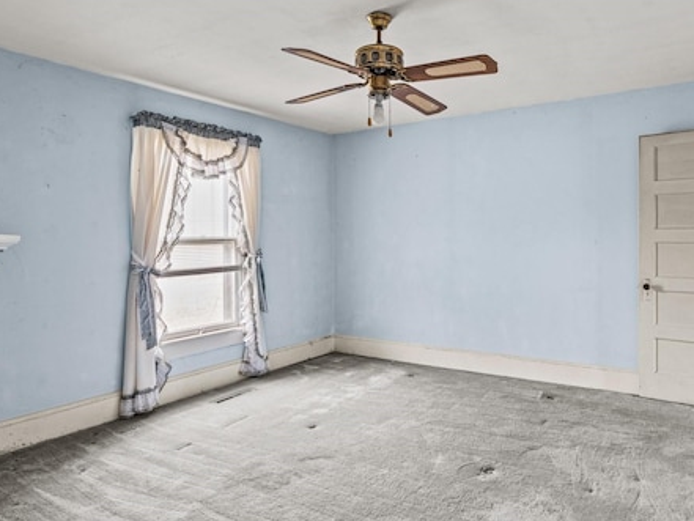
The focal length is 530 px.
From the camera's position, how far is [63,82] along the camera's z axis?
12.6 feet

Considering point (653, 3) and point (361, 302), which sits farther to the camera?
point (361, 302)

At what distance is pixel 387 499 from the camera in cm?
268

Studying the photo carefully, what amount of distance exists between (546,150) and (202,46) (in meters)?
3.02

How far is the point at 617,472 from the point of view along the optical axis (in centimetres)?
284

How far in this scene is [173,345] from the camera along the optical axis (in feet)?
14.8

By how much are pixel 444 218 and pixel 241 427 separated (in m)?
2.87

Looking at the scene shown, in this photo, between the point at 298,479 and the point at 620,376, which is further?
the point at 620,376

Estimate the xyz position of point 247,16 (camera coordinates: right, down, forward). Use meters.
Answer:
(-0.53, -1.33, 3.03)

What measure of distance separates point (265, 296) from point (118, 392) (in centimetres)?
160

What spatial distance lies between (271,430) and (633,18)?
135 inches

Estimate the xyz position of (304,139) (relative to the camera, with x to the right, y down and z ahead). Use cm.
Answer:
(-44, -130, 586)

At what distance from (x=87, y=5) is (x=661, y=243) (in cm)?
417

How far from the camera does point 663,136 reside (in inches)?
158

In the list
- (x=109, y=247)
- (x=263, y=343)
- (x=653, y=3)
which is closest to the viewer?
(x=653, y=3)

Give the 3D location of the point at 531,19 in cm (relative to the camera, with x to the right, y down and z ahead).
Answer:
(105, -136, 298)

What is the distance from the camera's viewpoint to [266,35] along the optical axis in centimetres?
329

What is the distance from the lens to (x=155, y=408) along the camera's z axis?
14.0 ft

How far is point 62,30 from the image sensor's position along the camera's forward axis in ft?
10.7

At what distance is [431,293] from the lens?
5522 mm

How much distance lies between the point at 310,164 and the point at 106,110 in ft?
7.55

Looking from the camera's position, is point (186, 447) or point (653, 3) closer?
point (653, 3)

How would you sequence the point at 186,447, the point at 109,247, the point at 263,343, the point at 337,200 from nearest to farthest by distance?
the point at 186,447 < the point at 109,247 < the point at 263,343 < the point at 337,200
